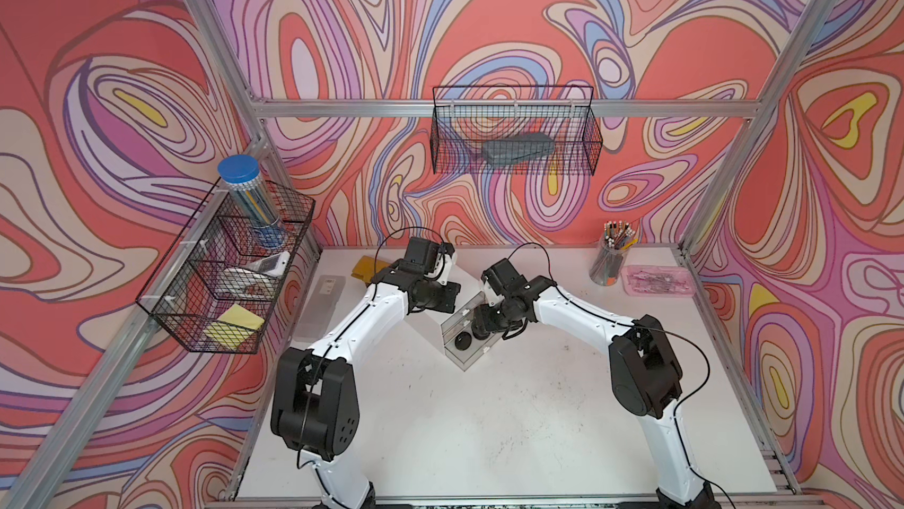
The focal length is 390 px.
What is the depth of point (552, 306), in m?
0.67
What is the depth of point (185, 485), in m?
0.72
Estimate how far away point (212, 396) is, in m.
0.80
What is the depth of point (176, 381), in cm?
71.0
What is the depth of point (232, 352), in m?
0.69
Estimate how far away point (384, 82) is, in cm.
89.2
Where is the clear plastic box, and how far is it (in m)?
(329, 288), 1.090 m
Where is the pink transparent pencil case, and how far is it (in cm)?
(638, 281), 113.3 cm
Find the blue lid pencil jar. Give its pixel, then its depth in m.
(242, 174), 0.711 m
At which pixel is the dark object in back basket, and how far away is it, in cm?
(529, 144), 89.2 cm
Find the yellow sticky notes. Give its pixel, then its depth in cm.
(236, 325), 63.7 cm
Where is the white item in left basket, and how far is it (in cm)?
(275, 265), 74.2 cm
